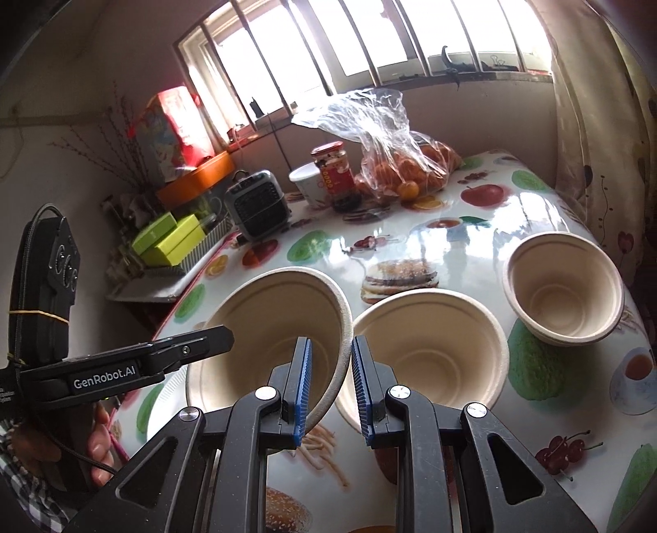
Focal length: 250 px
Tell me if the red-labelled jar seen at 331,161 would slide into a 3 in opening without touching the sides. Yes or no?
yes
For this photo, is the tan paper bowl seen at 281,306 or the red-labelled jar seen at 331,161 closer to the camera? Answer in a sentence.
Between the tan paper bowl seen at 281,306 and the red-labelled jar seen at 331,161, the one that comes first in depth is the tan paper bowl.
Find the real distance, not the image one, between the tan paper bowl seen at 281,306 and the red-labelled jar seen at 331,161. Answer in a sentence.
Taking depth into account, the tan paper bowl seen at 281,306 and the red-labelled jar seen at 331,161 are 34.2 cm apart.
